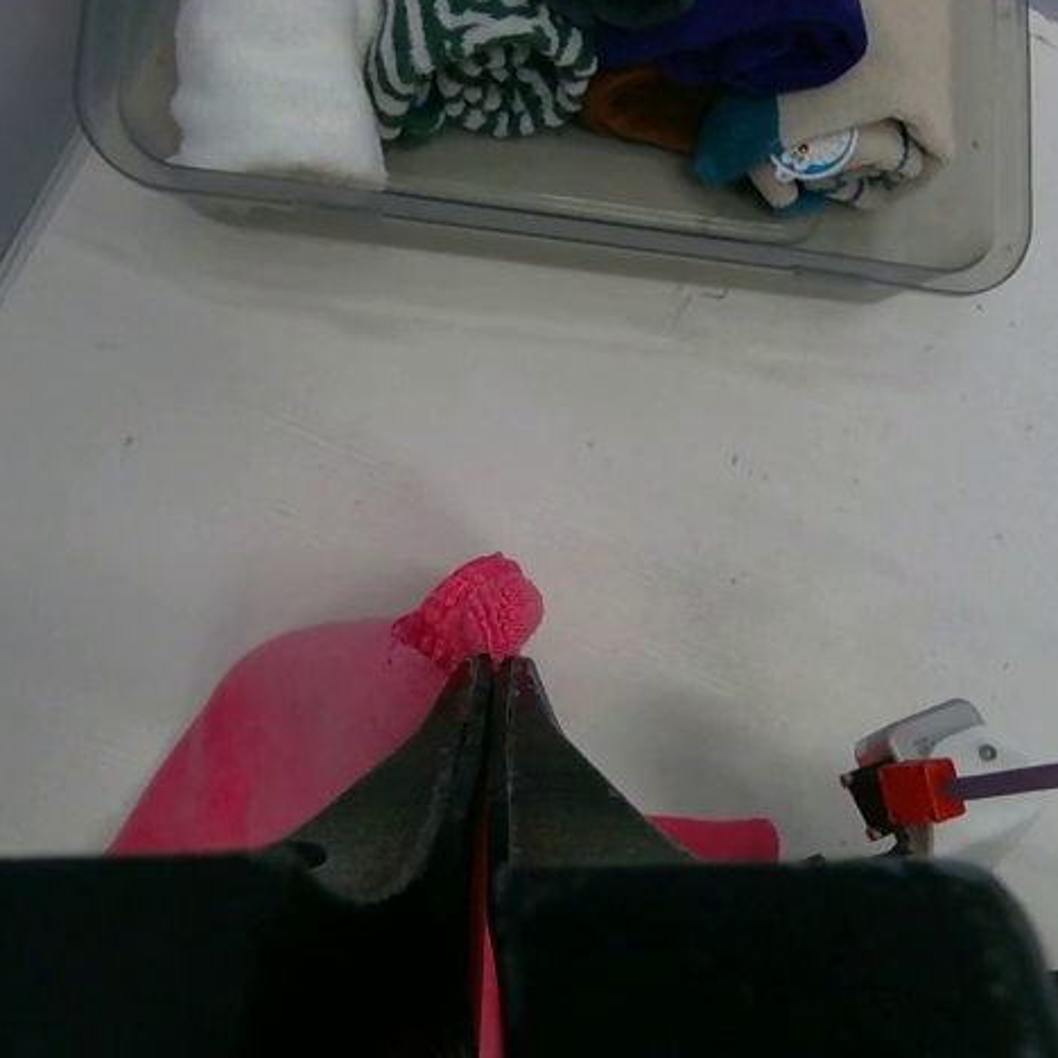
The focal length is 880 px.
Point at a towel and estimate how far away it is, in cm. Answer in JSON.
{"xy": [272, 46], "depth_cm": 36.0}
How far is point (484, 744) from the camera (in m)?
0.105
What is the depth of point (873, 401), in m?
0.482
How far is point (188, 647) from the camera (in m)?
0.404
